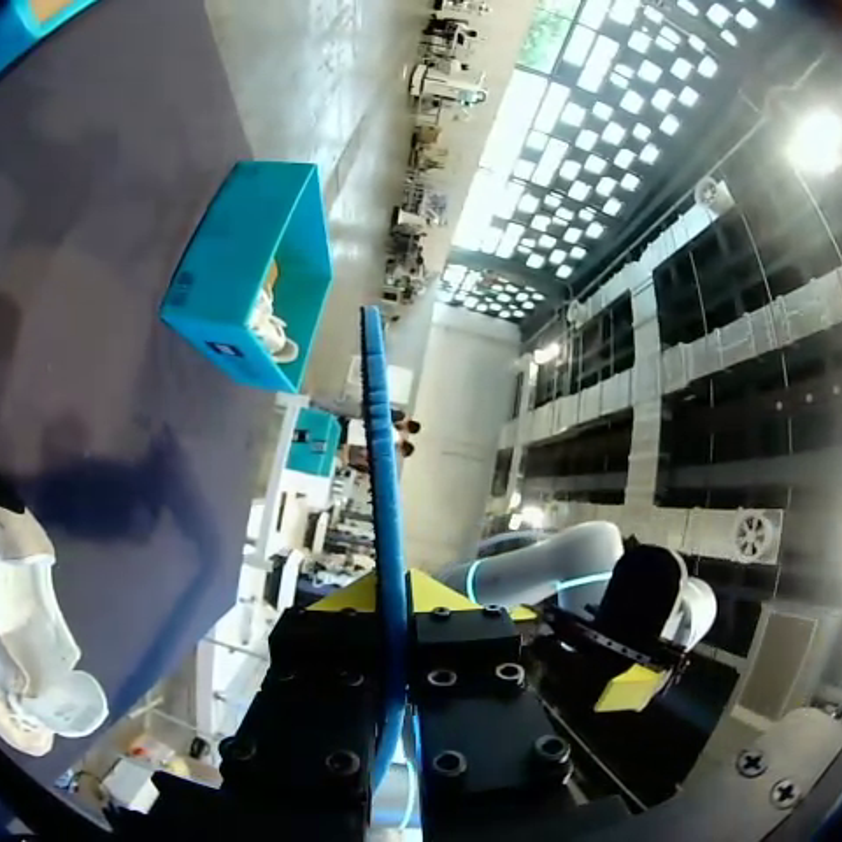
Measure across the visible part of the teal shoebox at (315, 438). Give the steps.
Physical size ≈ 27.6 cm
Edge pixels: (308, 472), (321, 412)
Size in the image = √((321 − 308)² + (472 − 412)²) = 61 px
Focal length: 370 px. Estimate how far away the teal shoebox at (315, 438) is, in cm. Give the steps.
Distance = focal length × physical size ÷ size in the image = 370 × 27.6 ÷ 61 = 167.4 cm
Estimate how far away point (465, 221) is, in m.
7.407
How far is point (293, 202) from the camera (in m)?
0.439
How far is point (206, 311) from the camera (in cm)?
40.9
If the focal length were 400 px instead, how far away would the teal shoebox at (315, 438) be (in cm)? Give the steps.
Distance = focal length × physical size ÷ size in the image = 400 × 27.6 ÷ 61 = 181.0 cm
